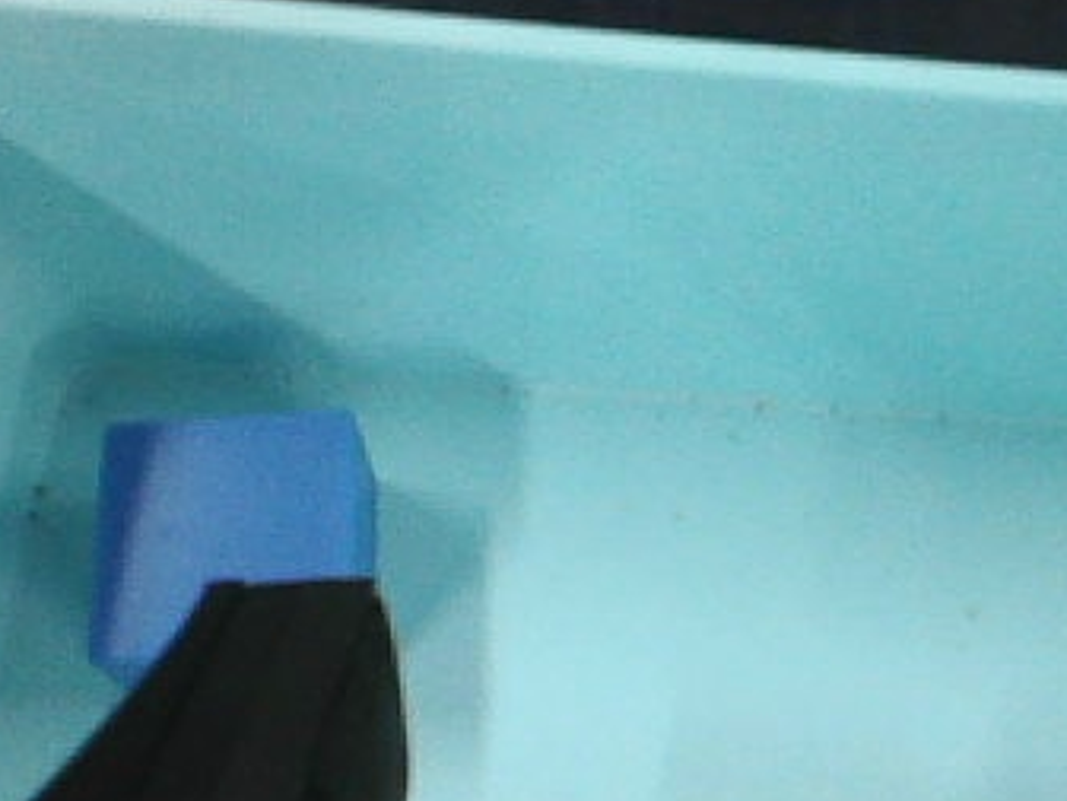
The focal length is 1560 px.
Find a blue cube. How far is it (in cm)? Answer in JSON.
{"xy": [242, 497], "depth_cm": 22.9}
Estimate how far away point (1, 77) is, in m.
0.20
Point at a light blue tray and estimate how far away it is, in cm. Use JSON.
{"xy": [785, 386], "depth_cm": 27.6}
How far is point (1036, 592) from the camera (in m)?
0.27
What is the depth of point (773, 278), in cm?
24.1
